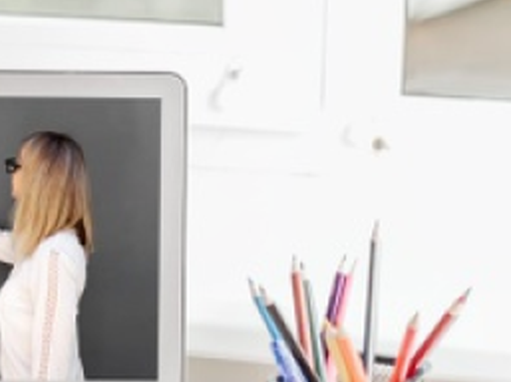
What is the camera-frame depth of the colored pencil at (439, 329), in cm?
162.2
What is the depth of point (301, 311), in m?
1.629
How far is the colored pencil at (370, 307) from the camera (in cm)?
163.1
